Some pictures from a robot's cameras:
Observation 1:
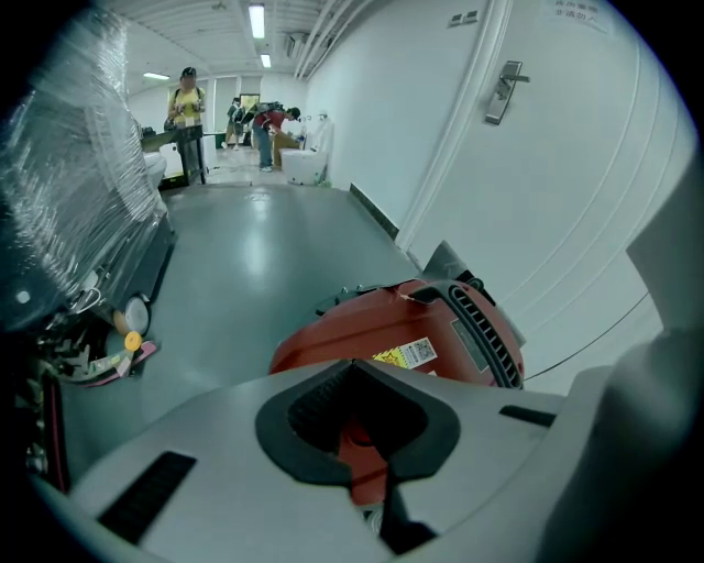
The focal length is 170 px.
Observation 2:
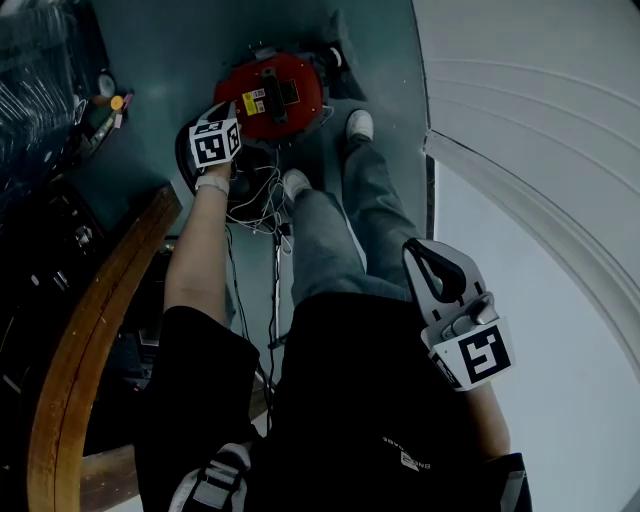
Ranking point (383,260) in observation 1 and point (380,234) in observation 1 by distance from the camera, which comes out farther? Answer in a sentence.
Seen from the camera, of point (383,260) in observation 1 and point (380,234) in observation 1 the further one is point (380,234) in observation 1.

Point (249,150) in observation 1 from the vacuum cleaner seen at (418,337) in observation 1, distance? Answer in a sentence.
The real-world distance between point (249,150) in observation 1 and the vacuum cleaner seen at (418,337) in observation 1 is approximately 632.2 cm.

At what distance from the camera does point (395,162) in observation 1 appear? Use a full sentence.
The camera's distance to point (395,162) in observation 1 comes out to 99.1 cm.

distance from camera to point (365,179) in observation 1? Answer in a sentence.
The distance between the lens and point (365,179) in observation 1 is 136.4 cm.

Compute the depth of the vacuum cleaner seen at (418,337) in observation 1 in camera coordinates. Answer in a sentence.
The estimated depth of the vacuum cleaner seen at (418,337) in observation 1 from the camera is 13.3 cm.

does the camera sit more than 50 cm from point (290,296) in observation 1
yep

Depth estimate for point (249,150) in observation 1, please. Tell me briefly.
Point (249,150) in observation 1 sits 385.3 cm from the camera.

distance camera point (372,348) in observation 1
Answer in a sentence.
Judging by eye, point (372,348) in observation 1 is 12.9 cm from the camera.

